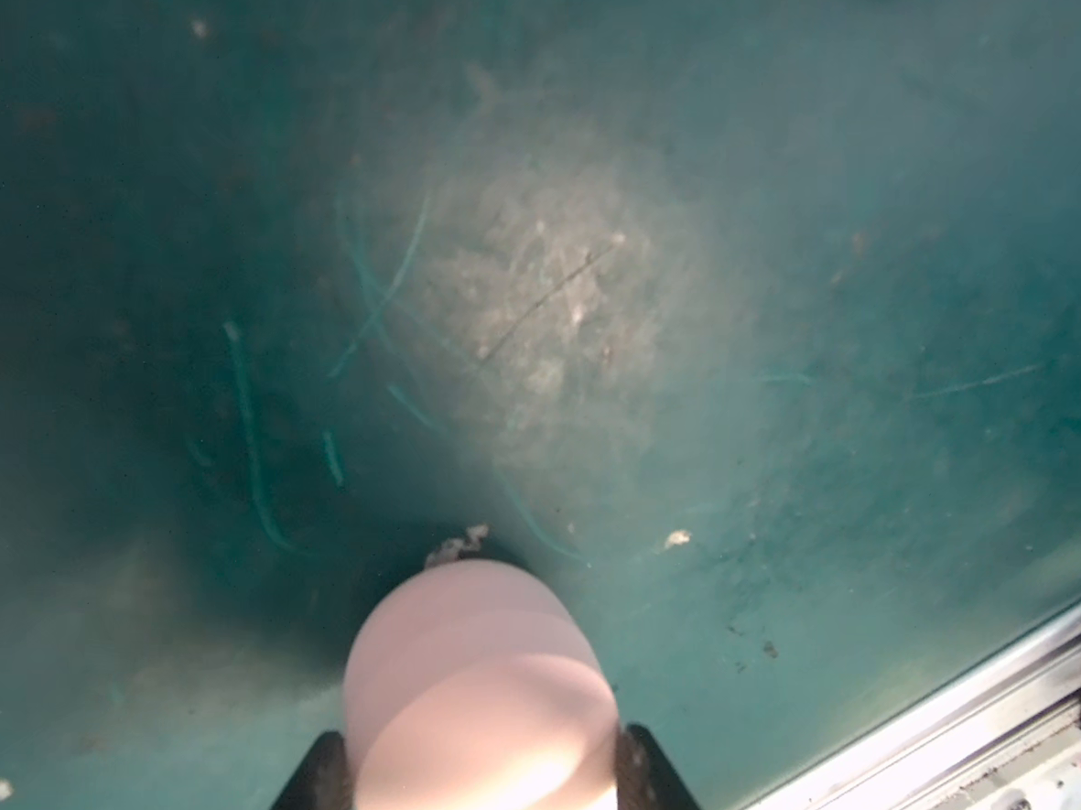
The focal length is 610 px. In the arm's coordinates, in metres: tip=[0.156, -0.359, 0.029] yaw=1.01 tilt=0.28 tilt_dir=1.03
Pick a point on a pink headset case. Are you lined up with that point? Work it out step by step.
Pink headset case: pixel (473, 678)
Where the gripper would land: (485, 741)
Offset right in the image: about -0.003 m
Offset up in the image: about 0.019 m
Image right, in the arm's axes = (cos(yaw), sin(yaw)) = (cos(1.01), sin(1.01)) = (0.532, 0.847)
Image up, in the arm's axes = (-sin(yaw), cos(yaw)) = (-0.847, 0.532)
Move = offset right * image right + offset up * image up = -0.003 * (0.532, 0.847) + 0.019 * (-0.847, 0.532) = (-0.018, 0.008) m
Goal = tip + move = (0.156, -0.359) + (-0.018, 0.008) = (0.138, -0.351) m
Length of the move = sqrt((-0.018)^2 + 0.008^2) = 0.01970 m
Lined up (within 0.02 m)? 0.01970 < 0.02, so yes
